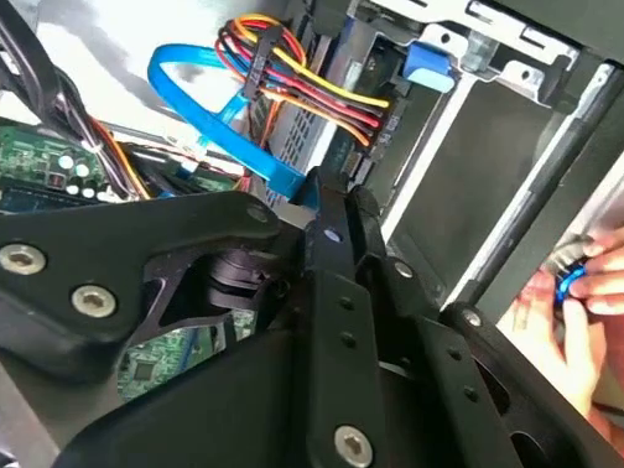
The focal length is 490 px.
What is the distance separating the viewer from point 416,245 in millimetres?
290

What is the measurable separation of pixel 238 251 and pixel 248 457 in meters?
0.05

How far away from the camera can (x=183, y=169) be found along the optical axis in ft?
0.89

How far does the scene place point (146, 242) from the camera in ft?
0.28

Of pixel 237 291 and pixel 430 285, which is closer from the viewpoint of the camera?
pixel 237 291

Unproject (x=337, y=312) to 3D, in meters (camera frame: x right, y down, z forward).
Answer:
(0.004, 0.014, 0.087)

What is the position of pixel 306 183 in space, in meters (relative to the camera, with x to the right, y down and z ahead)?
(-0.002, -0.015, 0.152)

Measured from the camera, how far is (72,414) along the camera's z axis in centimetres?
6.3

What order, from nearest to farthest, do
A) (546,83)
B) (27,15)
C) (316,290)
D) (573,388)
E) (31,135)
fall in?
(316,290), (546,83), (27,15), (31,135), (573,388)

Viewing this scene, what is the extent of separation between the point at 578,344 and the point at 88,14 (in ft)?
1.50

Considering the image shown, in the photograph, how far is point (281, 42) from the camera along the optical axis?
0.17m

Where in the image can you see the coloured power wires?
(307, 87)

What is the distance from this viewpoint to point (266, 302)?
0.11 meters

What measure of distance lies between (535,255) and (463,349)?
0.13 m

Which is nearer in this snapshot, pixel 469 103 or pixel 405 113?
pixel 405 113

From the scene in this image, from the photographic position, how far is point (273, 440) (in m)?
0.07

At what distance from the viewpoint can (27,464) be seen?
6.3cm
